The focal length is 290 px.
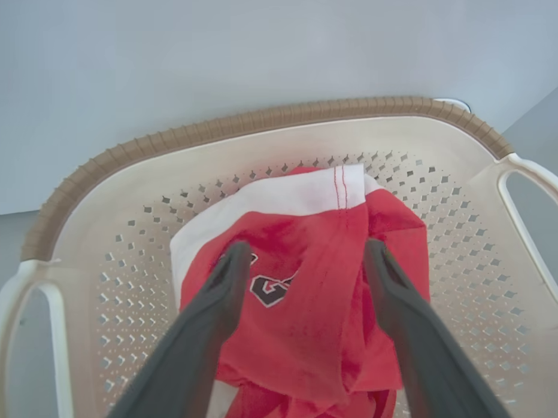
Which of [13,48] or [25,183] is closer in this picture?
[13,48]

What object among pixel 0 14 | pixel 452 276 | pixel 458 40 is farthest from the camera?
pixel 452 276

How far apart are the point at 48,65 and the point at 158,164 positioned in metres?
0.072

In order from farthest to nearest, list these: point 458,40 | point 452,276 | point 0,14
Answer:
point 452,276
point 458,40
point 0,14

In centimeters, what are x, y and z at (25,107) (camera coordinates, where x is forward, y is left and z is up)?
(16.9, 13.8, 5.5)

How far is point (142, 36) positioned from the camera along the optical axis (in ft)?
0.462

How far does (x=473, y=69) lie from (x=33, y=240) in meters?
0.286

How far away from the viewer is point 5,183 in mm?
237

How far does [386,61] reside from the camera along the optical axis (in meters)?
0.176

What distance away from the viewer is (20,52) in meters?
0.139

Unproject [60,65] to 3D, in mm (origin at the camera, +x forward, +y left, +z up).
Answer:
(148, 104, 69)

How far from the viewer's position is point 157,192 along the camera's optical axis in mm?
215

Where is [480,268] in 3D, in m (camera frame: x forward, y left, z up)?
(0.201, -0.149, -0.044)

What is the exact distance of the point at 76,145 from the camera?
0.207 m

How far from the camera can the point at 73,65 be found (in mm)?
150

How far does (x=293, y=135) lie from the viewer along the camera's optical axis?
0.210 m

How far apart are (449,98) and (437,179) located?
0.065 metres

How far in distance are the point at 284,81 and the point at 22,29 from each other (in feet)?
0.400

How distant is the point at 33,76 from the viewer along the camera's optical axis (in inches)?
5.96

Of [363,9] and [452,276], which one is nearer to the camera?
[363,9]

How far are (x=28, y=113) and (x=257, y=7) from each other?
0.141m

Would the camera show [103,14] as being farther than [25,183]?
No

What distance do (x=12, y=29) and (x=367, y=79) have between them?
0.585ft
